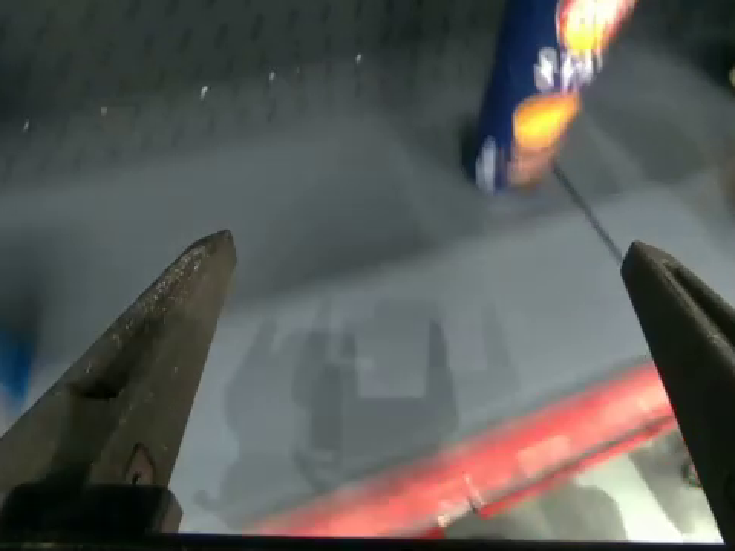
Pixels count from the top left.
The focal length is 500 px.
Find the depth of the standing can seen at [542, 92].
Roughly 29.9 centimetres from the viewpoint.
Is point [81, 311] less than 60 centimetres away from where the picture was taken?
yes
I need to know which of point [406, 253] and point [258, 508] is farther from the camera.
It's point [406, 253].
In the actual world, the standing can seen at [542, 92] is how far from point [406, 253]?
Around 13.4 centimetres.
